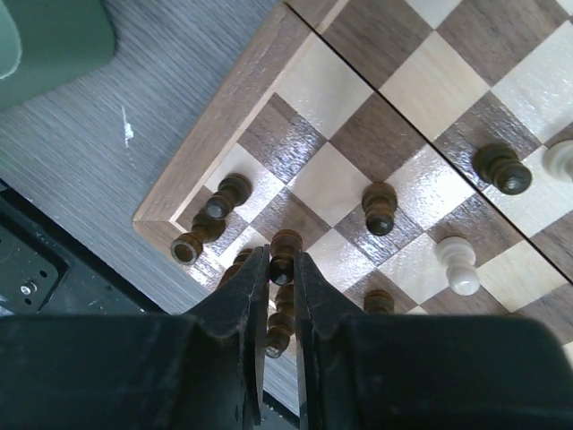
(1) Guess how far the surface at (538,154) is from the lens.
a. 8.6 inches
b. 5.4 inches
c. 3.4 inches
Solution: b. 5.4 inches
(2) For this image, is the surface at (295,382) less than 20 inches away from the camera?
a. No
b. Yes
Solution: b. Yes
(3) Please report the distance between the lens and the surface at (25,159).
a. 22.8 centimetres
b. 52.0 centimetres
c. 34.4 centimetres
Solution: a. 22.8 centimetres
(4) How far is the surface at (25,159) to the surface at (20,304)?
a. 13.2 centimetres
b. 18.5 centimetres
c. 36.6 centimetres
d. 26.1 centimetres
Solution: a. 13.2 centimetres
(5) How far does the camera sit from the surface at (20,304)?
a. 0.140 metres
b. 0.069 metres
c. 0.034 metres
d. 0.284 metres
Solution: d. 0.284 metres
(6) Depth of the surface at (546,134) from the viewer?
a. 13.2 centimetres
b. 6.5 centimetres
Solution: a. 13.2 centimetres
